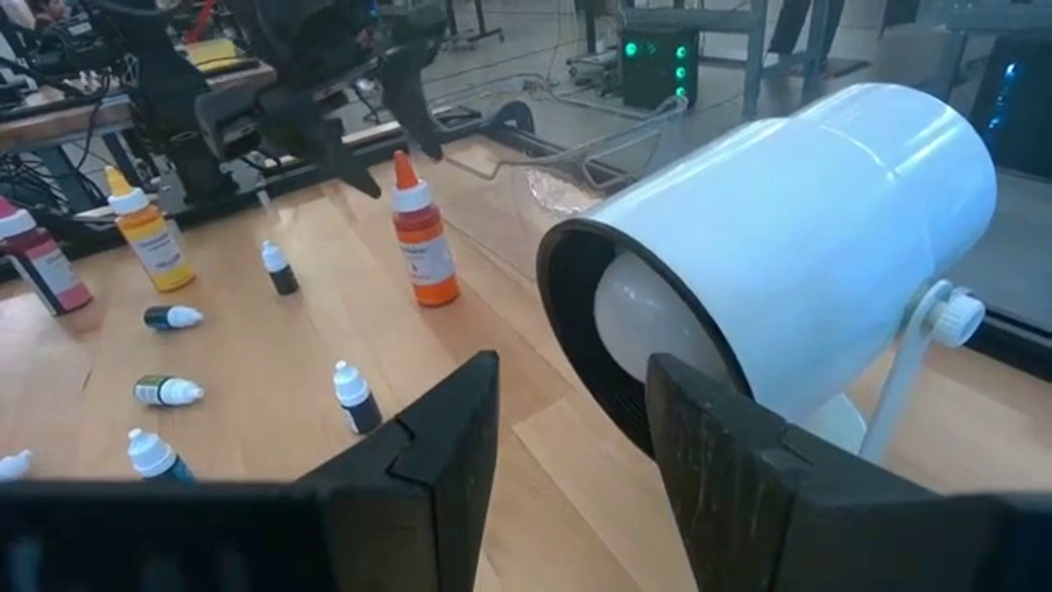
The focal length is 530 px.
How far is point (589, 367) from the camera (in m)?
0.23
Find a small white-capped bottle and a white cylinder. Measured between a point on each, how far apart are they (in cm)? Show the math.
Small white-capped bottle: at (170, 392), depth: about 34.8 cm
White cylinder: at (806, 221), depth: about 15.8 cm
Gap across the image: about 33.0 cm
Depth gap = 34.8 - 15.8 = 19.0 cm
Total distance = sqrt(gap across the image^2 + depth gap^2) = sqrt(33.0^2 + 19.0^2) = 38.1 cm
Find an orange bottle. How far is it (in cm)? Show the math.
Pixel: (418, 219)
Edges: (398, 151), (440, 305)
Size in the image = sqrt((440 - 398)^2 + (305 - 151)^2) = 160 px
Physical size: about 11.7 cm
Depth = focal length * physical size / size in the image = 530 * 11.7 / 160 = 38.8 cm
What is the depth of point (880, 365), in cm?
29.5
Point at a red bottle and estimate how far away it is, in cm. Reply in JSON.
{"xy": [27, 244], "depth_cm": 45.7}
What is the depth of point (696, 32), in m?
3.12
